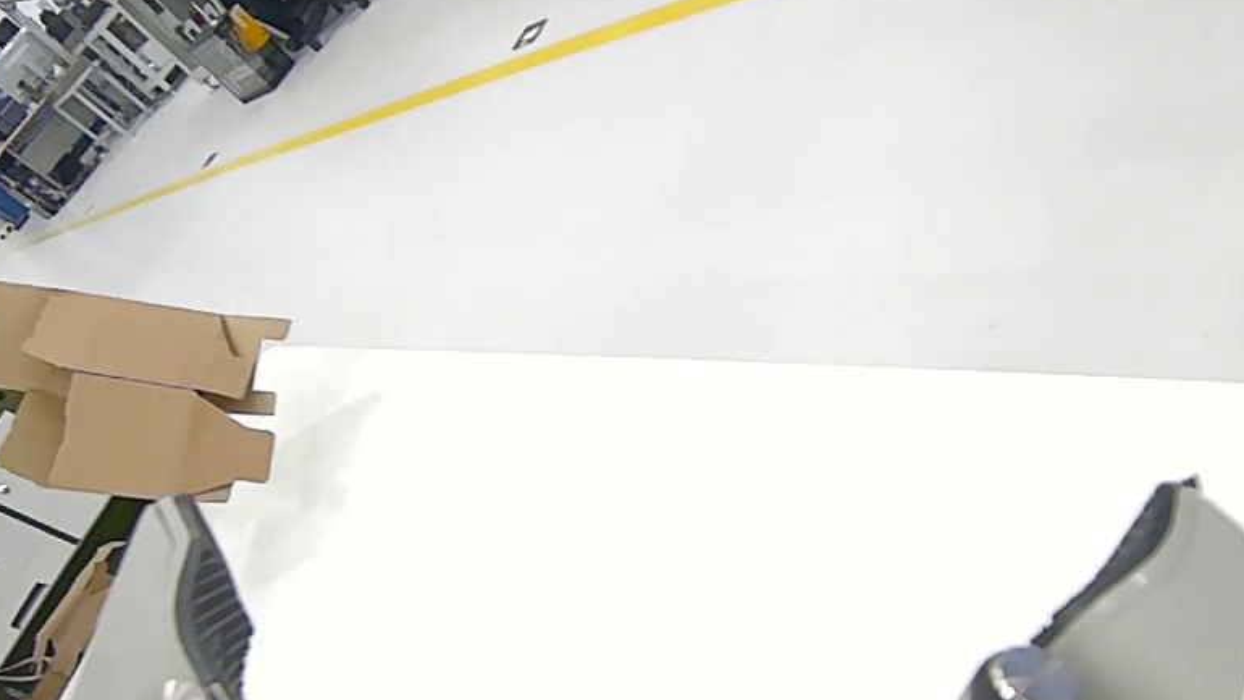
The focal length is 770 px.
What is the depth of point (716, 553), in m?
0.384
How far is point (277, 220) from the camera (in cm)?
284.8
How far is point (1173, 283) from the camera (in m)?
0.944
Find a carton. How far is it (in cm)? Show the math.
Pixel: (131, 406)
Edges: (100, 491), (126, 301)
Apparent size = sqrt((126 - 100)^2 + (491 - 301)^2) = 192 px
Real size: about 13.8 cm
Distance = focal length * real size / apparent size = 770 * 13.8 / 192 = 55.3 cm
